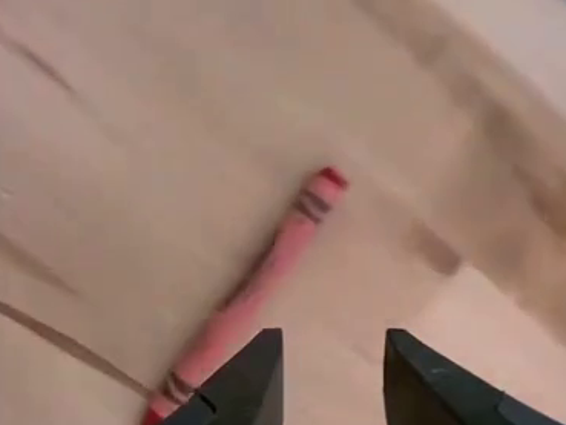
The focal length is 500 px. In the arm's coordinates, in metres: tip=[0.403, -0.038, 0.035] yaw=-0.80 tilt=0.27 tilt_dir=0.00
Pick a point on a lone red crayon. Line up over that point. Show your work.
Lone red crayon: pixel (256, 289)
Going straight down, the gripper lands at: (305, 315)
Error right in the image ≈ -0.014 m
Error up in the image ≈ 0.010 m
Image right, in the arm's axes = (cos(yaw), sin(yaw)) = (cos(-0.80), sin(-0.80)) = (0.697, -0.717)
Image up, in the arm's axes = (-sin(yaw), cos(yaw)) = (0.717, 0.697)
Move = error right * image right + error up * image up = -0.014 * (0.697, -0.717) + 0.010 * (0.717, 0.697) = (-0.003, 0.017) m
Target = tip + move = (0.403, -0.038) + (-0.003, 0.017) = (0.400, -0.021) m
Length of the move = sqrt((-0.003)^2 + 0.017^2) = 0.017 m
Lined up before moving (within 0.02 m)? 0.017 < 0.02, so yes
